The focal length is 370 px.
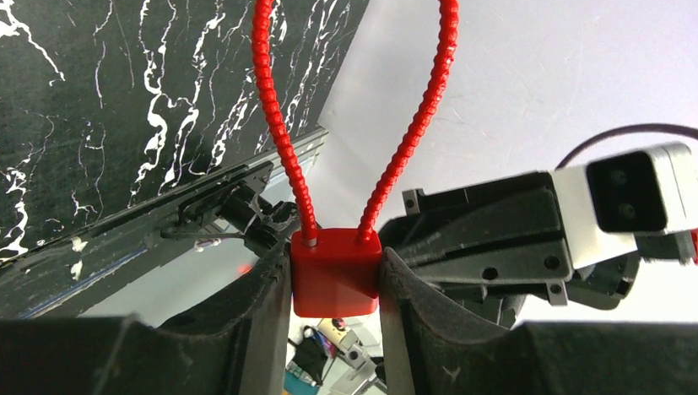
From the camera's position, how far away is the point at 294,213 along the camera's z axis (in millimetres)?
529

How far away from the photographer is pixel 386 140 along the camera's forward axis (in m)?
0.721

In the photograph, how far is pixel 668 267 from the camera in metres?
0.571

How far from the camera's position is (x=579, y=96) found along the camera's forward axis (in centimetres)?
55.6

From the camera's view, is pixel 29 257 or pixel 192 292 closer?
pixel 192 292

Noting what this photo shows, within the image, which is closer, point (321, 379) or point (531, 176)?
point (531, 176)

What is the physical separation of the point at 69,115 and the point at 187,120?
0.126 meters

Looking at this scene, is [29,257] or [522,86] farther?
[522,86]

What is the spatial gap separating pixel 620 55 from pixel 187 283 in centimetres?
63.8

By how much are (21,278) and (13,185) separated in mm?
109

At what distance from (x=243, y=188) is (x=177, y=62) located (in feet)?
0.820

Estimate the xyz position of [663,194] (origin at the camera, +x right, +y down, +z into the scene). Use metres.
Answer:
(0.149, -0.001, 0.174)

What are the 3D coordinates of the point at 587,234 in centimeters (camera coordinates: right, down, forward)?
(13.5, 2.1, 20.8)

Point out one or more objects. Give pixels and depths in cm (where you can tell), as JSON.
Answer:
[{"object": "red padlock", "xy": [336, 276], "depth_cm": 13.1}, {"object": "long red cable shackle", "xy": [275, 105]}]

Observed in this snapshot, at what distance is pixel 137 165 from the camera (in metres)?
0.354

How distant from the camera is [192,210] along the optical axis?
48.2cm

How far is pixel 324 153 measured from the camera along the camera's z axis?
799mm

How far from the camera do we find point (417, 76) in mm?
647
